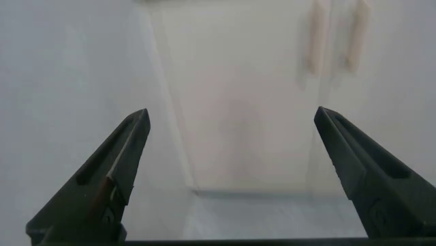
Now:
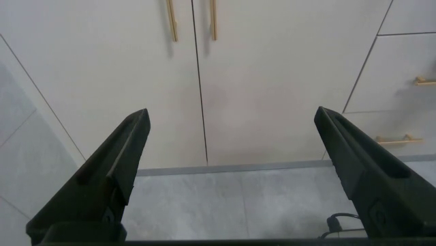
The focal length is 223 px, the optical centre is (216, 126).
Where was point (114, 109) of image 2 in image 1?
[236, 132]
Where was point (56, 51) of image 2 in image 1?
[204, 82]
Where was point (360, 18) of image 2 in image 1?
out of view
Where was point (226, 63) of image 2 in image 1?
[353, 92]
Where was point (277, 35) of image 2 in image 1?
[411, 65]
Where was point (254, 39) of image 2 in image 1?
[385, 70]
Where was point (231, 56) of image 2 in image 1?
[359, 85]
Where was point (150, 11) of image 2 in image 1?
[294, 48]
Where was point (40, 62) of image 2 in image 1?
[189, 91]
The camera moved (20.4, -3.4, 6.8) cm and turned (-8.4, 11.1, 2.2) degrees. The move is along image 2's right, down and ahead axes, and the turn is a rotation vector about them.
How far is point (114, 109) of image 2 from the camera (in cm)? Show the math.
In image 1: (236, 132)
Lens distortion: small
Without the rotation = (236, 132) rotated by (8.4, -11.1, -2.2) degrees = (192, 99)
Parallax in x = 192 - 114 = 78 px
Pixels from centre = 192 - 216 = -24 px
Depth = (focal length · move right - pixels from centre · move ahead) / parallax = (223 · 20.4 - (-24) · 6.8) / 78 = (4549.2 - (-163.2)) / 78 = 4712.4 / 78 = 60.4 cm
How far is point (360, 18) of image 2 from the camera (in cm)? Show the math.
In image 1: out of view, so can't triangulate
Depth by eye ≈ 46.2 cm
